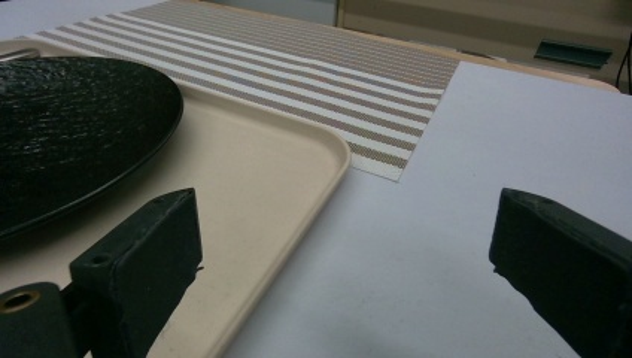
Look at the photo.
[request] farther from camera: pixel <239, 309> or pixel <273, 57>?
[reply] Of pixel <239, 309> and pixel <273, 57>, the one with the larger depth is pixel <273, 57>.
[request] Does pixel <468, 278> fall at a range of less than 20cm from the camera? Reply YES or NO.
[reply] YES
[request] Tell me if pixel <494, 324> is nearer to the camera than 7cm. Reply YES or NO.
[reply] NO
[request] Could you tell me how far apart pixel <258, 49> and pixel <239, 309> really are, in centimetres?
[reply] Taking depth into account, pixel <258, 49> and pixel <239, 309> are 31.0cm apart.
